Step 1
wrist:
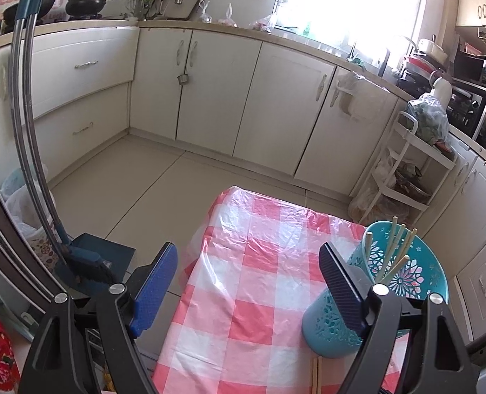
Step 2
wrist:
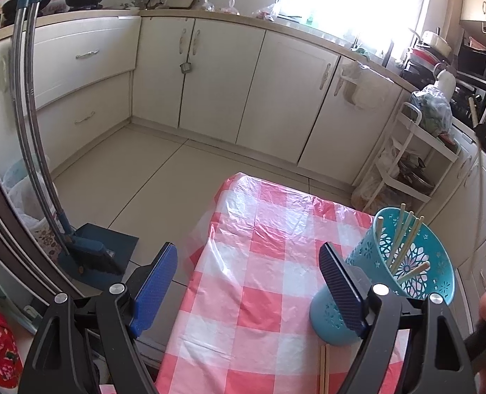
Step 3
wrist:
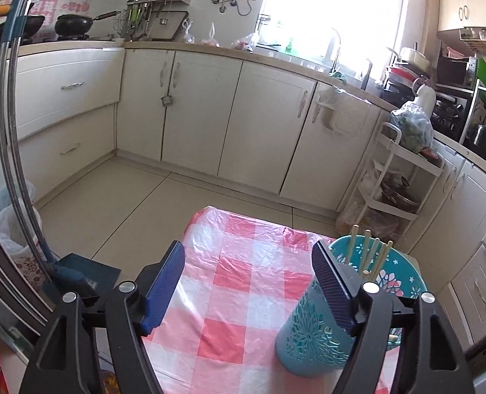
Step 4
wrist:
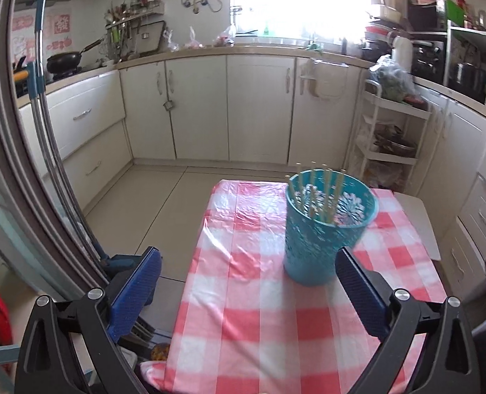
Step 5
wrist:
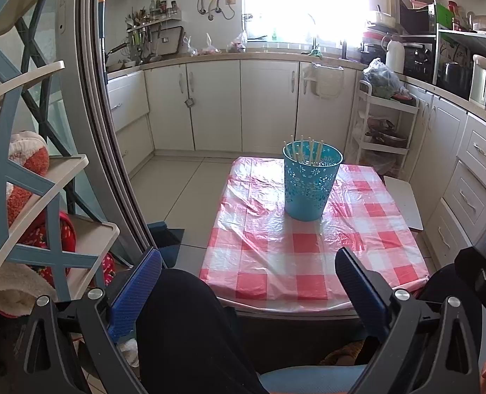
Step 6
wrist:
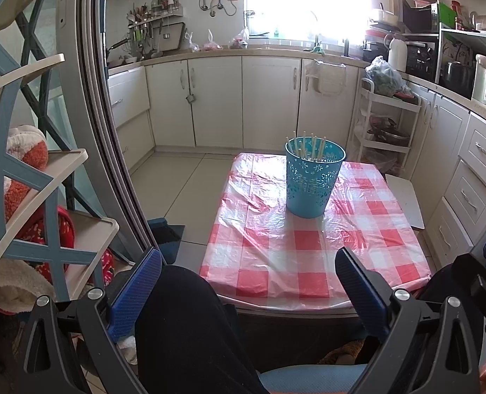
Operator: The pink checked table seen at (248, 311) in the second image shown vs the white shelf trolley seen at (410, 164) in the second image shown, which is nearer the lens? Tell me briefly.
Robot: The nearer one is the pink checked table.
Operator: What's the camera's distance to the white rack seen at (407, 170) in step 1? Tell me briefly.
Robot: 914 mm.
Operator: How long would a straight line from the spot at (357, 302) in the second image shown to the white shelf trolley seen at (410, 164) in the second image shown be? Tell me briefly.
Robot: Estimated: 1172 mm.
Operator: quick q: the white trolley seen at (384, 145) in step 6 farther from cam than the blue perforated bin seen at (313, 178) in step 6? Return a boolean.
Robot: True
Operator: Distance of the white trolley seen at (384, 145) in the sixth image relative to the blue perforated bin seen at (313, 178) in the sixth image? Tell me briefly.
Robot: Roughly 971 mm.
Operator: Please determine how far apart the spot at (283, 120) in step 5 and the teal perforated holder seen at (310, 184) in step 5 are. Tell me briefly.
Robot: Best guess: 1043 mm.
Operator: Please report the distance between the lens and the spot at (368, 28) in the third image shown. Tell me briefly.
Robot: I'd say 1054 mm.
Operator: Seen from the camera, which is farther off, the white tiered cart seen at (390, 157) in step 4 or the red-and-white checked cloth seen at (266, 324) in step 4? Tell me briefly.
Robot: I'd go with the white tiered cart.
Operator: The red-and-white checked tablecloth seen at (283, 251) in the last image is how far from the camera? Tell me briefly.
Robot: The depth is 422 mm.
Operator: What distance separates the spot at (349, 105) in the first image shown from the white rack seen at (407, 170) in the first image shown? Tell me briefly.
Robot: Around 499 mm, point to point.
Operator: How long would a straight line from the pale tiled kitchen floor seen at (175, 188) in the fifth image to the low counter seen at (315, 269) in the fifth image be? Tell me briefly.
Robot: Somewhere around 1141 mm.
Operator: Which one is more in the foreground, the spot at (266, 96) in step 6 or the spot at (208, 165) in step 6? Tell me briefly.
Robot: The spot at (266, 96) in step 6 is closest.
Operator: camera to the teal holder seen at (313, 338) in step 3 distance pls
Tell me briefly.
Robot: It's 154 mm away.
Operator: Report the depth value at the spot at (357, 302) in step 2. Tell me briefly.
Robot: 69 mm.
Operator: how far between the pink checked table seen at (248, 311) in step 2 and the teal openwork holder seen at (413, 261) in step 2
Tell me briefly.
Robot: They're about 219 mm apart.
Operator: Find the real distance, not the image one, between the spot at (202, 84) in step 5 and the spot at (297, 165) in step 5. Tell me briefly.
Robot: Looks like 1162 mm.
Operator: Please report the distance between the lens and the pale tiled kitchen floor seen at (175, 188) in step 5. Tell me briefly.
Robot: Approximately 1354 mm.
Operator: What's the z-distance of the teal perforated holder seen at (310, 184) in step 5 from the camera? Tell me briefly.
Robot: I'd say 431 mm.
